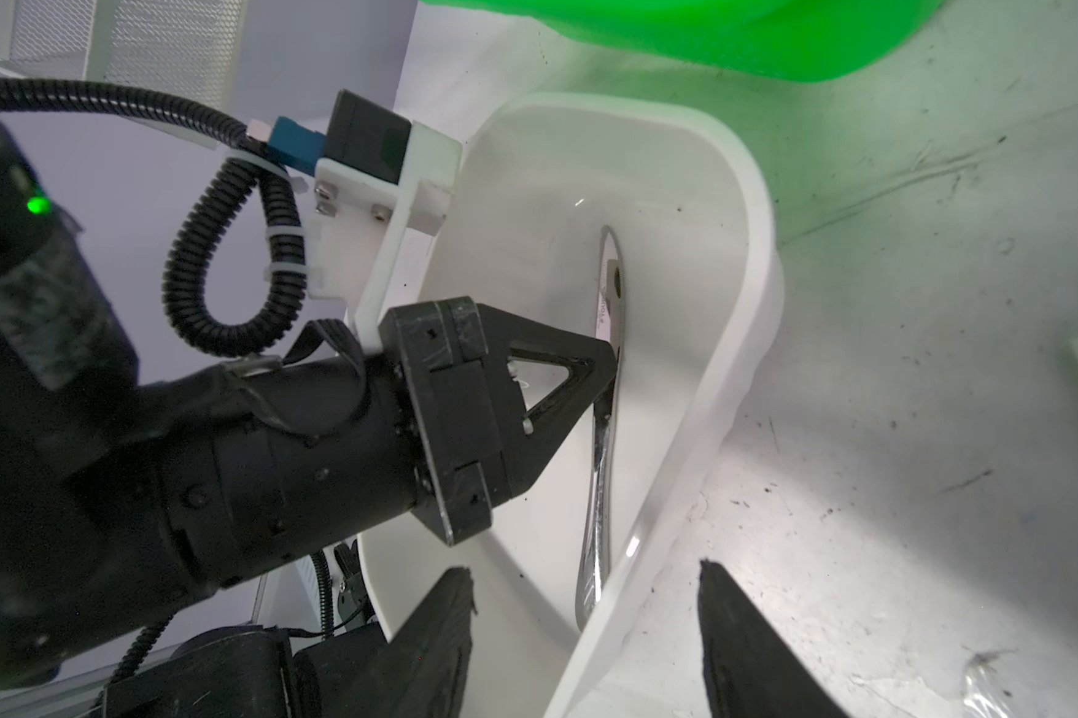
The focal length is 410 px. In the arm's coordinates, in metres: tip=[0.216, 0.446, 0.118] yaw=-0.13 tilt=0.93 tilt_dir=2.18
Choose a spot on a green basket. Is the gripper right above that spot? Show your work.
Green basket: pixel (796, 37)
Spot straight below the gripper: (652, 552)
Gap right in the image ~ 0.047 m
Gap up in the image ~ 0.140 m
Image right, in the arm's axes = (cos(yaw), sin(yaw)) = (cos(-0.13), sin(-0.13)) = (0.992, -0.130)
Image up, in the arm's axes = (-sin(yaw), cos(yaw)) = (0.130, 0.992)
Move = gap right * image right + gap up * image up = 0.047 * (0.992, -0.130) + 0.140 * (0.130, 0.992) = (0.065, 0.133) m
Target = tip + move = (0.216, 0.446) + (0.065, 0.133) = (0.281, 0.579) m
Distance to move = sqrt(0.065**2 + 0.133**2) = 0.148 m
Lined up (within 0.02 m)? 0.148 >= 0.02, so no
